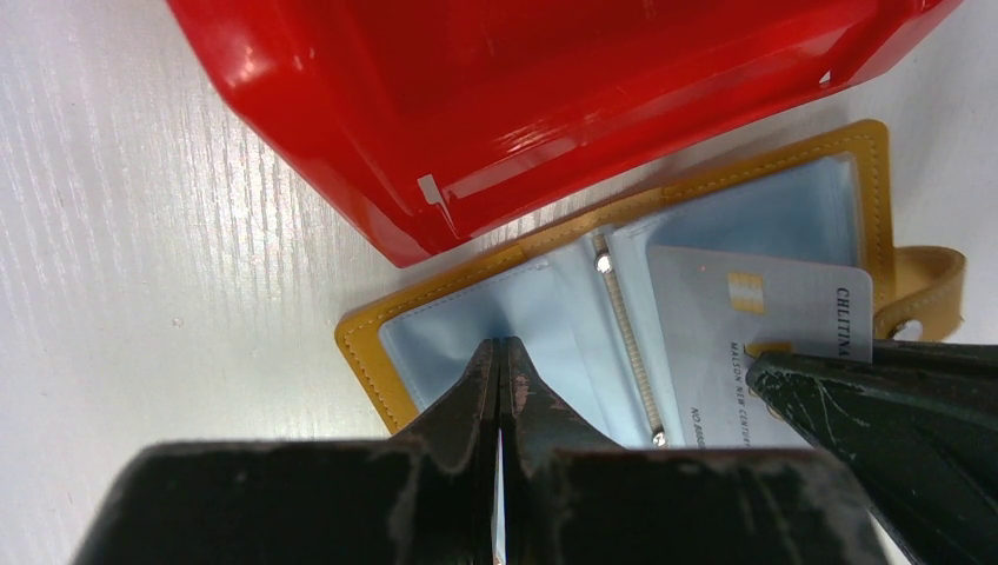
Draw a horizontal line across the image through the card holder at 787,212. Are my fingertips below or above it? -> In the image, the fingertips are below the card holder at 787,212.
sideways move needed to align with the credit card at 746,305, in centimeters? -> Probably 6 cm right.
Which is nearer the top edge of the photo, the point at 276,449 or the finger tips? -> The finger tips are nearer the top of the photo than the point at 276,449.
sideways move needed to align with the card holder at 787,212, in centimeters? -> Probably 8 cm right.
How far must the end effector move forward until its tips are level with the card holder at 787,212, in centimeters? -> It's 3 cm.
